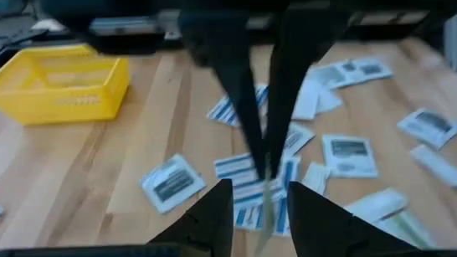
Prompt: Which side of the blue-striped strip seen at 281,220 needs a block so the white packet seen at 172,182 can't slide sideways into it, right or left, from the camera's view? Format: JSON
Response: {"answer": "left"}

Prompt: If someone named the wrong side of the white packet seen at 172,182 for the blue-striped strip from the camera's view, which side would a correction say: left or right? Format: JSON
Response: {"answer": "right"}

